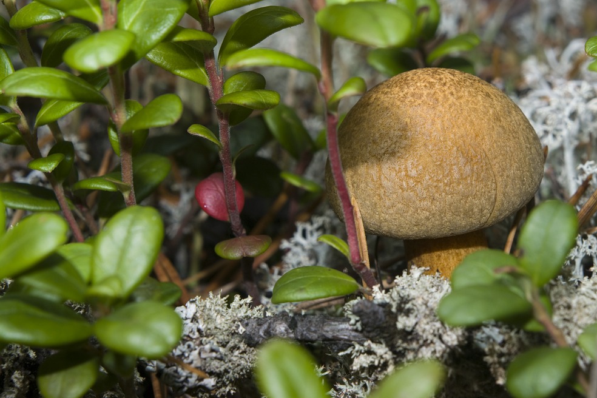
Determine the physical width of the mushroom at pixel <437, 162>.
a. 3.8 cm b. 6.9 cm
a
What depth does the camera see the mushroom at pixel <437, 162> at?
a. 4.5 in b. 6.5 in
b
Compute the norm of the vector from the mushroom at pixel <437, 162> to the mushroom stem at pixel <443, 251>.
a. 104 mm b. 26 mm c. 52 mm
b
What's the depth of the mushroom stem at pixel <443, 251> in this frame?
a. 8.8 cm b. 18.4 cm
b
